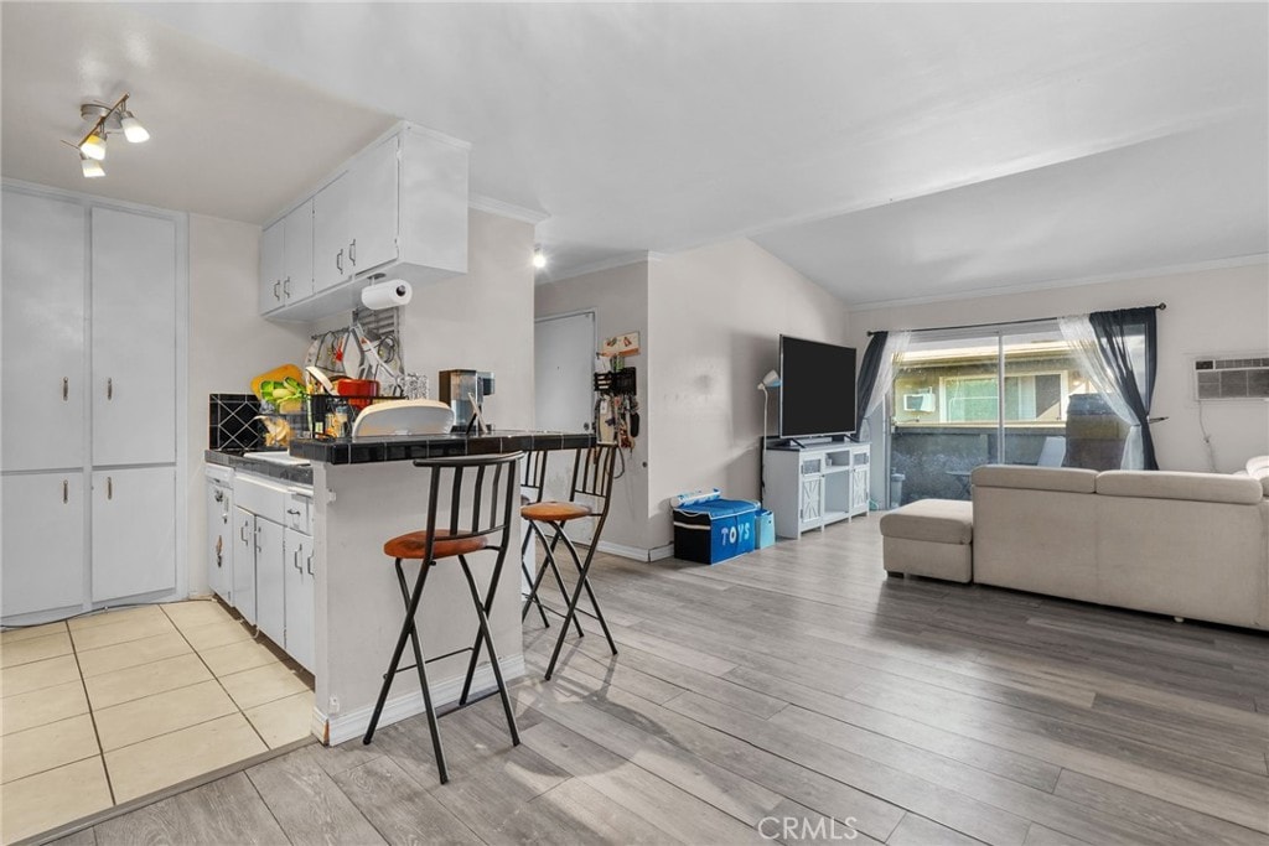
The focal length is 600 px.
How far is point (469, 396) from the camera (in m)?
2.816
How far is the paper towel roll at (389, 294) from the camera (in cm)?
274.2
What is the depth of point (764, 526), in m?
5.246
